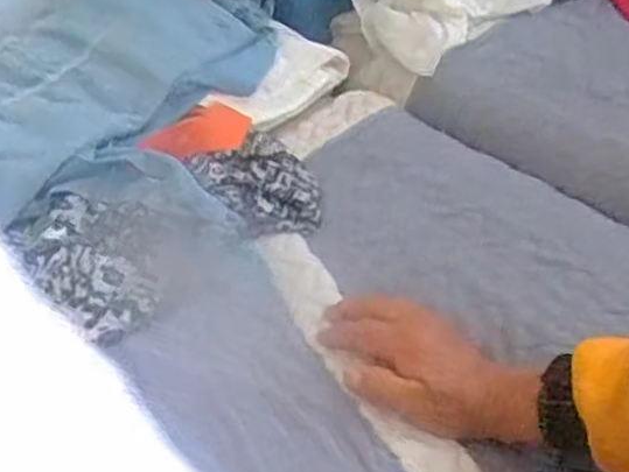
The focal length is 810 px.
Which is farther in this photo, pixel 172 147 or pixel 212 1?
pixel 212 1

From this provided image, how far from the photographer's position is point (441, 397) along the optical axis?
0.502m

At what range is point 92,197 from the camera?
0.648 meters

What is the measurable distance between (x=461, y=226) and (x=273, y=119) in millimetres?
221

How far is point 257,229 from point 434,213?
144 mm

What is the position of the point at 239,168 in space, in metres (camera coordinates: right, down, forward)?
(-0.060, -0.054, 0.653)

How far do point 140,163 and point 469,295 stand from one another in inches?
11.01

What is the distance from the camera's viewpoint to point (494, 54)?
2.551ft

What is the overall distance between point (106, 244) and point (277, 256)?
0.128m

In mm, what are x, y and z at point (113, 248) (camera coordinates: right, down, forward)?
(-149, 10, 614)

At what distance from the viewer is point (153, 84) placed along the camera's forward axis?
758 millimetres

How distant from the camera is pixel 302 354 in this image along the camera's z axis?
56.7 cm

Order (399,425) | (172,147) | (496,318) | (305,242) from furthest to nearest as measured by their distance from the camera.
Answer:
(172,147)
(305,242)
(496,318)
(399,425)

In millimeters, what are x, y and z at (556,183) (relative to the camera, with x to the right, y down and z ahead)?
(199, -43, 653)

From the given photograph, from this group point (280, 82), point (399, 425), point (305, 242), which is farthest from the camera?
point (280, 82)

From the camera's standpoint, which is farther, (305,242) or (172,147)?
(172,147)

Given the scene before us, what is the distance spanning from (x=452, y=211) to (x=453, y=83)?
16.9 centimetres

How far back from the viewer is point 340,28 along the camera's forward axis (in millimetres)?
890

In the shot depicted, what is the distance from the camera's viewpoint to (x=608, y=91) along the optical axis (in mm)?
711

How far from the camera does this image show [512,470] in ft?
1.620

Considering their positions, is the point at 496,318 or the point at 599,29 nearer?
the point at 496,318

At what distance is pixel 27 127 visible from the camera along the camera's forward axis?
2.429 feet

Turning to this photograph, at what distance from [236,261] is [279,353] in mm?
89
